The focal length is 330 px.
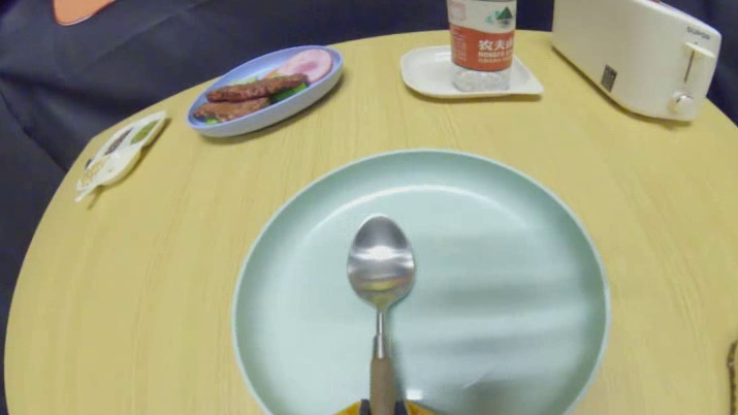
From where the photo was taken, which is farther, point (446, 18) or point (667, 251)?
point (446, 18)

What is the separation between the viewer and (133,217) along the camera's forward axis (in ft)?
1.003

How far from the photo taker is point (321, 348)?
166 millimetres

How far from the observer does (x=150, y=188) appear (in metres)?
0.334

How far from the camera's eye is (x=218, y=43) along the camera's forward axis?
1.779 feet

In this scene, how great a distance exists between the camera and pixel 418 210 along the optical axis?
0.217m

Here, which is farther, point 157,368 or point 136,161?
point 136,161

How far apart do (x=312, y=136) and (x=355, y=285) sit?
7.59 inches

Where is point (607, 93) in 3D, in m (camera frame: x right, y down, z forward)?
(0.255, -0.162, 0.276)

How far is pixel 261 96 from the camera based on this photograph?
1.151 ft

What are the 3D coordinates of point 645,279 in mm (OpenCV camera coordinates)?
(179, 43, 154)

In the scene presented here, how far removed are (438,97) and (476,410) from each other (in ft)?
1.035

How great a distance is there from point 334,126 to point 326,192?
5.06 inches

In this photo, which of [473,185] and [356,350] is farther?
[473,185]

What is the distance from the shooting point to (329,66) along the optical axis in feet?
1.285

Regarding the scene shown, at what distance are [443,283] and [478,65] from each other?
0.240 meters

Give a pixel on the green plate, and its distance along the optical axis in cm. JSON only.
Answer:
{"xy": [503, 225], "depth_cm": 19.7}

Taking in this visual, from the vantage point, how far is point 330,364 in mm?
158

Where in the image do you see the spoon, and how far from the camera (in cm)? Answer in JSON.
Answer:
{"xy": [381, 268], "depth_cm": 18.3}
